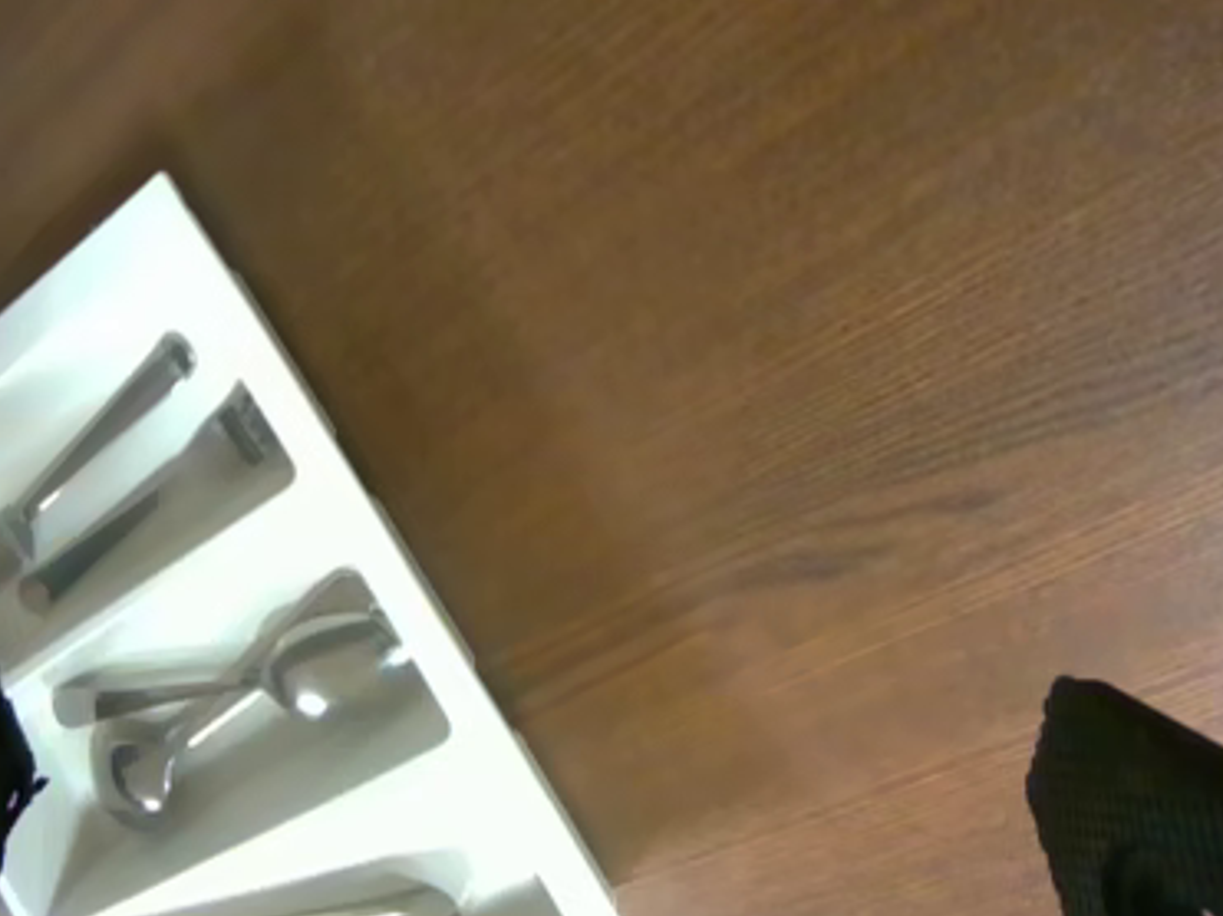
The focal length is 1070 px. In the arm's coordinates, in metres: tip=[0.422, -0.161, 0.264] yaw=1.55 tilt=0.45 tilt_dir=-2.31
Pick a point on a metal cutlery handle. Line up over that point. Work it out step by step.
Metal cutlery handle: pixel (166, 367)
Going straight down, the gripper lands at: (809, 340)
Gap right in the picture ≈ -0.248 m
Gap up in the picture ≈ -0.024 m
Picture right, in the arm's axes = (cos(yaw), sin(yaw)) = (cos(1.55), sin(1.55)) = (0.021, 1.000)
Picture up, in the arm's axes = (-sin(yaw), cos(yaw)) = (-1.000, 0.021)
Move = gap right · picture right + gap up · picture up = -0.248 · (0.021, 1.000) + (-0.024) · (-1.000, 0.021) = (0.019, -0.249) m
Goal = tip + move = (0.422, -0.161) + (0.019, -0.249) = (0.441, -0.410) m
Distance to move = √(0.019² + (-0.249)²) = 0.250 m
Already lined up (within 0.02 m)? 0.250 ≥ 0.02, so no
